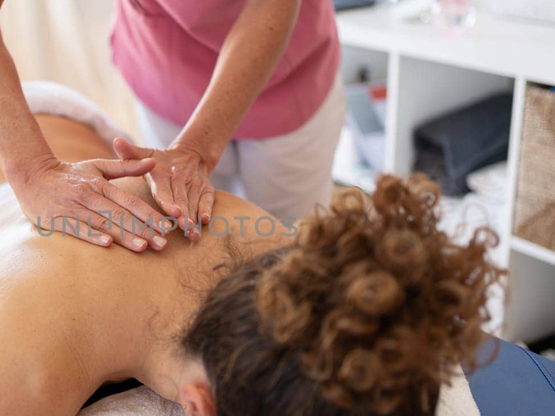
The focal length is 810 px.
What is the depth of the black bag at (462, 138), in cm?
241.2
